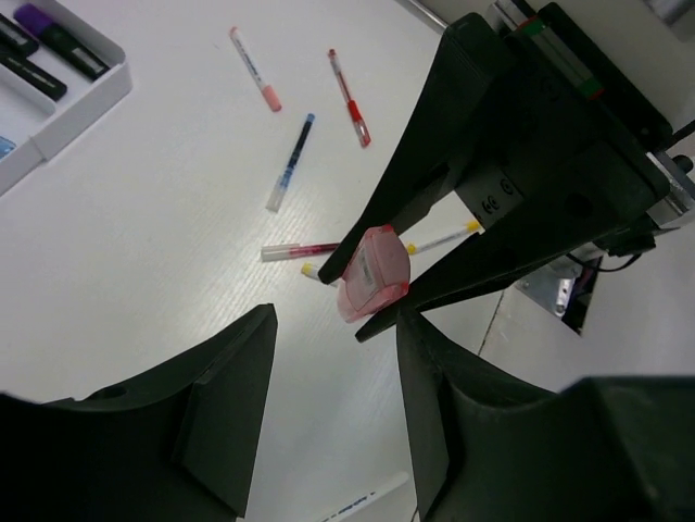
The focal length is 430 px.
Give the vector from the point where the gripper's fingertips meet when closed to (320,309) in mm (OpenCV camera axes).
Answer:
(-27, 35, 325)

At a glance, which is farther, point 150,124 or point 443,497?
point 150,124

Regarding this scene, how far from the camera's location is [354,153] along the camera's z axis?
21.66 inches

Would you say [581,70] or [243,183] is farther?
[243,183]

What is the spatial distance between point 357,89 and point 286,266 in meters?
0.276

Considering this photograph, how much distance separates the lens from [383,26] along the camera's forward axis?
63.5 cm

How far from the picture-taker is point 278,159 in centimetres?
51.2

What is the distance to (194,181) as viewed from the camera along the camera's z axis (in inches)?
18.52

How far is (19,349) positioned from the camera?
14.69 inches

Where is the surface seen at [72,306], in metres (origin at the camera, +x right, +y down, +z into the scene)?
(-0.263, 0.042, 0.396)

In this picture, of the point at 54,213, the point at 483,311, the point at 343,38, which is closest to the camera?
the point at 54,213

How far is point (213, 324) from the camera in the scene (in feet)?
1.420

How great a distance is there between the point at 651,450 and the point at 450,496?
0.053 m

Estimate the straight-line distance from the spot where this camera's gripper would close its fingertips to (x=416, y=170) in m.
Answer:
0.060

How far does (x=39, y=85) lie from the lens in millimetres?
431

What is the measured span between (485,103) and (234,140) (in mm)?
421

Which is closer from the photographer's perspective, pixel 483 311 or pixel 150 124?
pixel 150 124

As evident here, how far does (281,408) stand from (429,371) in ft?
1.228

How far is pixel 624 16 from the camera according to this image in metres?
0.103

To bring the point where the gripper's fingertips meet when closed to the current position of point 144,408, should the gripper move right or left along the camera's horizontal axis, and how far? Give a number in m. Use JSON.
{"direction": "left", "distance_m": 0.023}

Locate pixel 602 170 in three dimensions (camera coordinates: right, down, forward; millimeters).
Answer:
(65, -24, 110)

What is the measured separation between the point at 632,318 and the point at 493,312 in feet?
0.793

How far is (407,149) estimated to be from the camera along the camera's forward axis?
0.154 m

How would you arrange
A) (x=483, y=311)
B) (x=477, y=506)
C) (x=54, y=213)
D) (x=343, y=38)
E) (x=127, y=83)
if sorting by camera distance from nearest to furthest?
(x=477, y=506) < (x=54, y=213) < (x=127, y=83) < (x=483, y=311) < (x=343, y=38)

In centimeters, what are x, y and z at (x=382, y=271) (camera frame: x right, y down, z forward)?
(1.1, 0.3, 14.6)

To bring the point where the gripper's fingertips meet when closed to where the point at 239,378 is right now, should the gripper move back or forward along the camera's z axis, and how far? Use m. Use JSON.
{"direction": "back", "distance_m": 0.042}

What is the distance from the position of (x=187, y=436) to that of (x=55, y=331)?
0.397 metres
